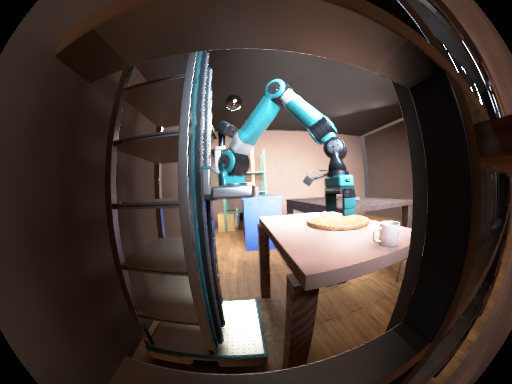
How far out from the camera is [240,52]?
160.5cm

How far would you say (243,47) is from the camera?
69mm

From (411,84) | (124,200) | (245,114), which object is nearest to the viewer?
(411,84)

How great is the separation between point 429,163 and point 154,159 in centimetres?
110.6

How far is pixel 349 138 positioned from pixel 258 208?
4149 millimetres

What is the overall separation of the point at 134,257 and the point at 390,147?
5601 millimetres

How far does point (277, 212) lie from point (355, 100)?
2.597 meters

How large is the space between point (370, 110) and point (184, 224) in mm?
4110

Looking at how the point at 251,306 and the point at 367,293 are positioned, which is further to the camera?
the point at 367,293

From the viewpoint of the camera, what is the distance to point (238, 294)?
4.604 ft

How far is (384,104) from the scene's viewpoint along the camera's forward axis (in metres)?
2.575

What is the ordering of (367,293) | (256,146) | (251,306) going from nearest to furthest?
(251,306), (367,293), (256,146)

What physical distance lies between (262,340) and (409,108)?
105.7 centimetres

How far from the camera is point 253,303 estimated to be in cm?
106.7

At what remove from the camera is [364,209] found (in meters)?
1.376

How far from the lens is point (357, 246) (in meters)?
0.534

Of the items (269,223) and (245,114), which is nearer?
(269,223)

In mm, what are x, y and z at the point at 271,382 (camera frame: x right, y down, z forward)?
(10, 120, 62)

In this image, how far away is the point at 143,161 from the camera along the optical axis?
1106 millimetres

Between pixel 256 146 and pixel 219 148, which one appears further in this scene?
pixel 256 146

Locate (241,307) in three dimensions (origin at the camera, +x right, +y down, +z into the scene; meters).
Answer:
(-0.100, 0.793, 1.020)

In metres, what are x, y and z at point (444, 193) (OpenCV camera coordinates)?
(0.125, 0.001, 0.067)

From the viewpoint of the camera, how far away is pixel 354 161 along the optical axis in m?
4.853
